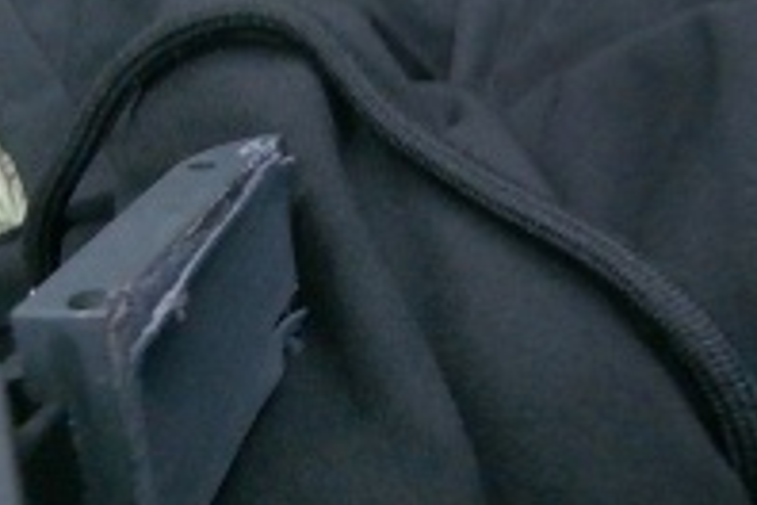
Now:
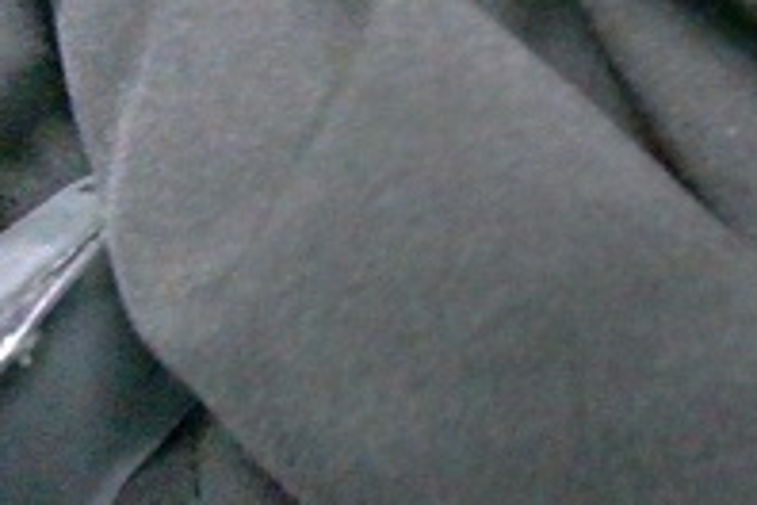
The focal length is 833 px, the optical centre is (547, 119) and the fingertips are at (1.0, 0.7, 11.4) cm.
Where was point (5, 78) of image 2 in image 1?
[206, 208]
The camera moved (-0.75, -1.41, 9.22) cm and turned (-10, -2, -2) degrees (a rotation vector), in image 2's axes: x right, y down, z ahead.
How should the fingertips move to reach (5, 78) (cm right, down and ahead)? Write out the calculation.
Same point in image 1: (206, 208)
Lens distortion: small
Corrected for the turn = (206, 208) rotated by (10, 2, 2) degrees = (240, 51)
Shift in x = 240 - 5 = 235 px
Pixels from centre = 240 - 547 = -307 px
Depth = (focal length · move right - pixels from centre · move ahead) / shift = (833 · (-0.75) - (-307) · 9.22) / 235 = (-624.75 - (-2830.54)) / 235 = 2205.79 / 235 = 9.4 cm
Right of the camera = (x - centre x) · depth / focal length = (5 - 547) · 9.4 / 833 = -6.1 cm
Down from the camera = (y - centre y) · depth / focal length = (78 - 119) · 9.4 / 833 = -0.5 cm
From the fingertips = (right, down, depth) - fingertips = (-6.1, -0.5, 9.4) - (1.0, 0.7, 11.4) = (-7.1, -1.2, -2.0) cm
Between the fingers? no
